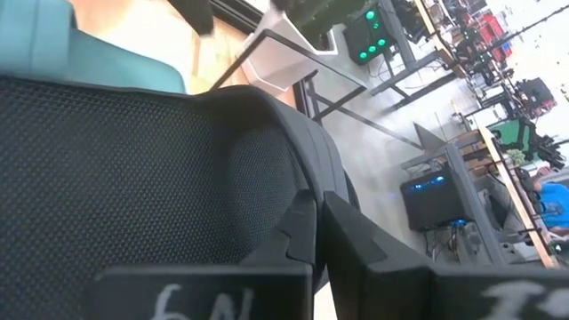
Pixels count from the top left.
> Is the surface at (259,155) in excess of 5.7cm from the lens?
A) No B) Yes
B
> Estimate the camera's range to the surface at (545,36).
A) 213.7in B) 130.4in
B
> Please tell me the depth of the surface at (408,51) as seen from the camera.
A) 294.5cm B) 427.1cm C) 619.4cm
A
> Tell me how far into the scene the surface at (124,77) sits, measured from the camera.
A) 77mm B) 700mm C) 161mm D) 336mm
D
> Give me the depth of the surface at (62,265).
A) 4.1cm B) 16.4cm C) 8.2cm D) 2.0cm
C
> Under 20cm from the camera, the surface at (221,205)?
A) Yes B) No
A
